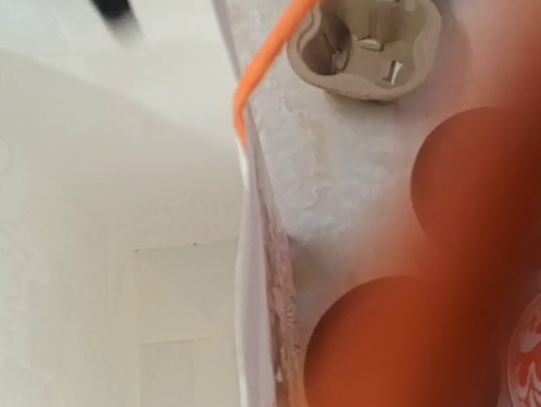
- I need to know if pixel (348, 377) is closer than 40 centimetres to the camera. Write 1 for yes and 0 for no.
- 1
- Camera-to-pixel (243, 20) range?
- The depth of pixel (243, 20) is 46.0 centimetres.
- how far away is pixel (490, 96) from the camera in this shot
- From the lens, pixel (490, 96) is about 40.4 centimetres away.
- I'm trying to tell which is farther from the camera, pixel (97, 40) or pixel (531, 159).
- Between pixel (97, 40) and pixel (531, 159), the more distant from the lens is pixel (531, 159).
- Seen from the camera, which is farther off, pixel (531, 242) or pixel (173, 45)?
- When pixel (531, 242) and pixel (173, 45) are compared by camera distance, the farther is pixel (531, 242).
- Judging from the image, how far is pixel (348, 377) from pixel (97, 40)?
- The real-world distance between pixel (348, 377) and pixel (97, 40) is approximately 17.0 centimetres.
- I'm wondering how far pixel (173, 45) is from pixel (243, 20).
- The segment joining pixel (243, 20) and pixel (173, 45) has a length of 28.7 centimetres.
